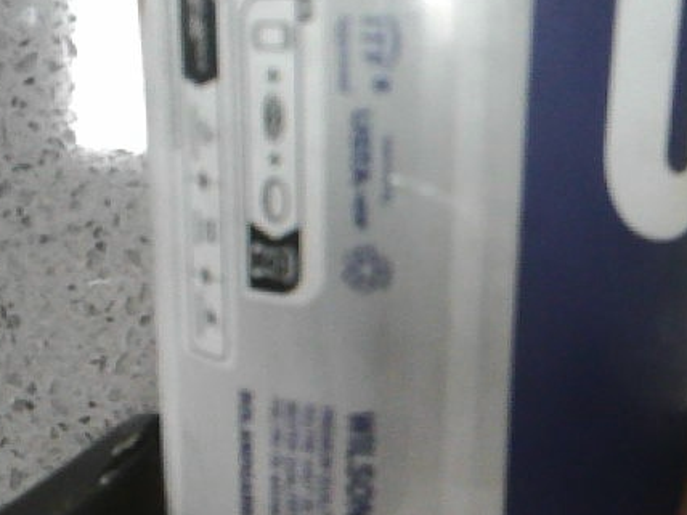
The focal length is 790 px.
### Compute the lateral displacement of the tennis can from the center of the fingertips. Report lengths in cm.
0.2 centimetres to the left

